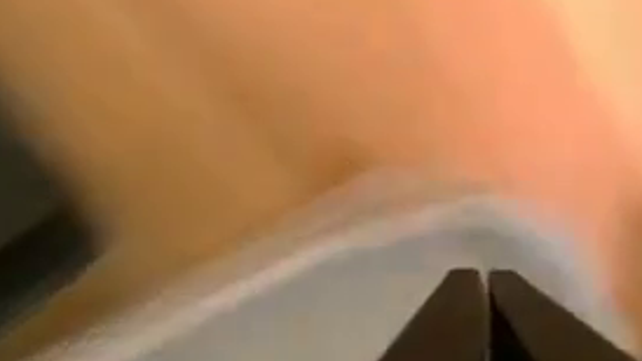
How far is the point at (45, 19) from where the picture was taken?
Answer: 26.8 cm
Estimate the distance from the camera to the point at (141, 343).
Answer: 28.6 cm
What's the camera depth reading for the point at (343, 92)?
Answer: 27.7 cm
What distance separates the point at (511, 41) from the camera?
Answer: 27.4 cm
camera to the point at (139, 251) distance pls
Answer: 28.1 cm
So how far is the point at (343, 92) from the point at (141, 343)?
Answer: 11.6 cm
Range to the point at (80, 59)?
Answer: 27.1 cm
